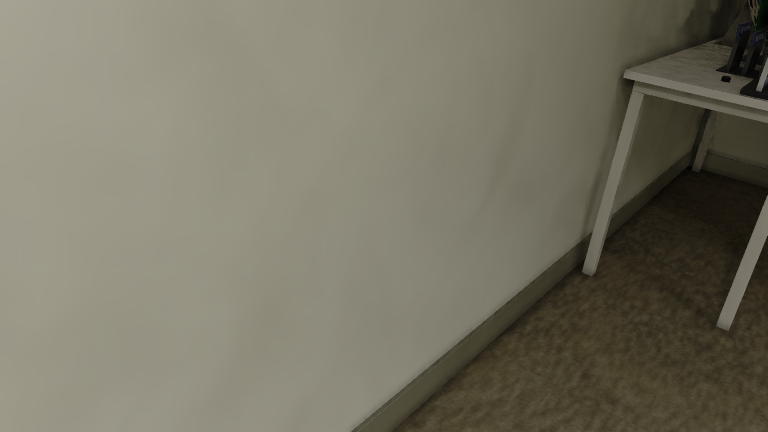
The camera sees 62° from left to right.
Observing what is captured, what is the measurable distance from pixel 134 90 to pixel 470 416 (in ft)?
4.02

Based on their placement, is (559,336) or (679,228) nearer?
(559,336)

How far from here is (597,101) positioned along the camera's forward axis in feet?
6.51

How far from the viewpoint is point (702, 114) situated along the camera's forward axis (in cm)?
357.8

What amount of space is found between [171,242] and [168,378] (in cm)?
20.7

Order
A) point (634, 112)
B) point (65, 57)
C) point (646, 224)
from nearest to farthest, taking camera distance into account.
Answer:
point (65, 57)
point (634, 112)
point (646, 224)

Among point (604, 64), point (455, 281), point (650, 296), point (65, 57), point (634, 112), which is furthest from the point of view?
point (650, 296)

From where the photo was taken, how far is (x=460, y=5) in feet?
3.79

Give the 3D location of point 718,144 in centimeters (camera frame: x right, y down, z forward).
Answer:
(187.3, -40.0, 359.6)

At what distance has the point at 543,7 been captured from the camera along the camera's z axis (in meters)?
1.44

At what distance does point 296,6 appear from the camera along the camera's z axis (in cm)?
83.5

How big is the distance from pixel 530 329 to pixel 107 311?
148.7cm

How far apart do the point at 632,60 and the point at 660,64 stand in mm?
161

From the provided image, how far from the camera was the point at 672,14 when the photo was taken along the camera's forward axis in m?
2.34

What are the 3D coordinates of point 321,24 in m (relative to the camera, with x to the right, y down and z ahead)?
(-0.086, -0.264, 0.884)

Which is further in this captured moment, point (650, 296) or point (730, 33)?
point (730, 33)

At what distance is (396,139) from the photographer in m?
1.14

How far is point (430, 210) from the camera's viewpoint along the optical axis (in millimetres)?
1334

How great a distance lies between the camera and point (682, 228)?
286.2 centimetres

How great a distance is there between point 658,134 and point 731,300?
3.262 ft

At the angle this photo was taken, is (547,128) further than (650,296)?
No

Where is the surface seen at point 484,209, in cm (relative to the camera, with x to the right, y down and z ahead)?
(24.4, -1.6, 156.1)

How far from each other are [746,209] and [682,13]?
1.22 metres
